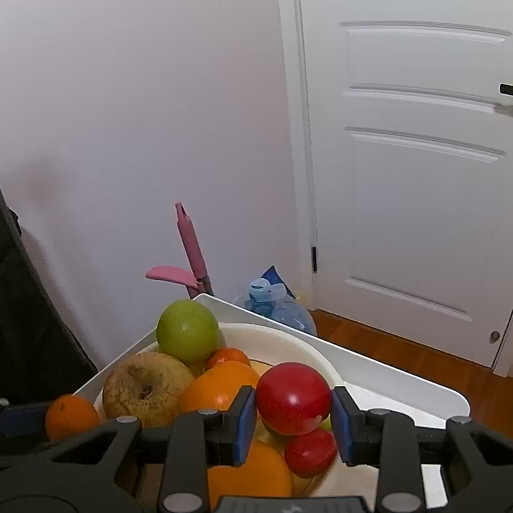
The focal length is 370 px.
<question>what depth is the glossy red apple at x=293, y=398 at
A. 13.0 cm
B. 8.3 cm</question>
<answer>A. 13.0 cm</answer>
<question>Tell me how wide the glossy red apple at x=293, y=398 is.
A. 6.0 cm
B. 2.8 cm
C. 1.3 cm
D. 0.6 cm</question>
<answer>B. 2.8 cm</answer>
